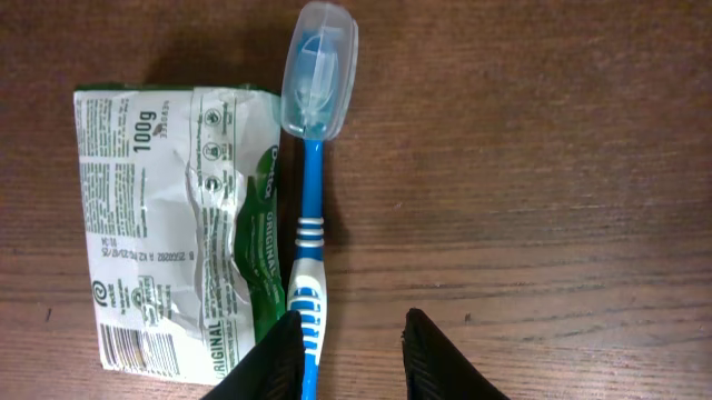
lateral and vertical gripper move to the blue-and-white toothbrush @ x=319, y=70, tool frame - 0.009m to the left, then 0.061m up
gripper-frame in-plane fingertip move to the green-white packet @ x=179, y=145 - 0.045m to the left, then 0.044m up
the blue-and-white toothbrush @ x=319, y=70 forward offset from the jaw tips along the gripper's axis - 0.032m
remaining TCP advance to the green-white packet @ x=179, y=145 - 0.020m
